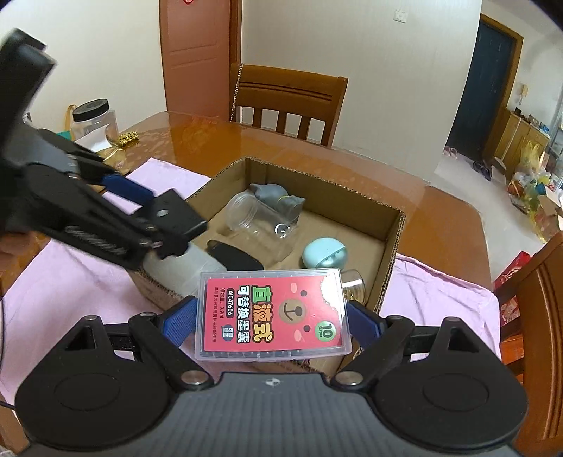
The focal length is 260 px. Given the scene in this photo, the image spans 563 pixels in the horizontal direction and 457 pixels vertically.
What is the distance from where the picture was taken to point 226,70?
1.846m

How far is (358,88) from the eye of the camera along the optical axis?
1.667 m

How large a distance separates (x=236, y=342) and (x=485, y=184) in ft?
10.707

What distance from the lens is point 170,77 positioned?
139.5 centimetres

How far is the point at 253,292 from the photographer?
0.140 meters

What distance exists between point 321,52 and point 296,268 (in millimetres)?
1960

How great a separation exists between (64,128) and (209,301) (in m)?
1.307

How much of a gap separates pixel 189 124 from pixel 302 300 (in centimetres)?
67.8

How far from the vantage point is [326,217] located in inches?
15.70

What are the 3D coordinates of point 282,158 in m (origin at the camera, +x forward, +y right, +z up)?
(0.540, 0.018, 0.179)

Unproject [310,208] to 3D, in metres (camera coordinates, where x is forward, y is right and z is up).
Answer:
(0.402, 0.057, 0.052)

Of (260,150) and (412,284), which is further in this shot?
(260,150)

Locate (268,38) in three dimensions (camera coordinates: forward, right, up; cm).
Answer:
(164.8, -4.4, 164.2)

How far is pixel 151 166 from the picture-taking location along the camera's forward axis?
0.500 m

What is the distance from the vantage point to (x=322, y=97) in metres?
0.727

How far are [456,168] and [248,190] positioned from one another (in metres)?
2.875

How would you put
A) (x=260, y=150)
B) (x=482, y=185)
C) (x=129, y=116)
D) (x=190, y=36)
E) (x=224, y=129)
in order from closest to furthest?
(x=260, y=150) → (x=224, y=129) → (x=129, y=116) → (x=190, y=36) → (x=482, y=185)

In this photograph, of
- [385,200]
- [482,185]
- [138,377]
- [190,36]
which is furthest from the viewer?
[482,185]

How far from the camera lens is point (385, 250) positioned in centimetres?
34.6

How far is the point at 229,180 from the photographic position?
38.2 centimetres

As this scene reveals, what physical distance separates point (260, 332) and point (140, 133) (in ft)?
2.323

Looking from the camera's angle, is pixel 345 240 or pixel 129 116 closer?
pixel 345 240

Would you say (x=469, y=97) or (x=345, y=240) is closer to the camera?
(x=345, y=240)
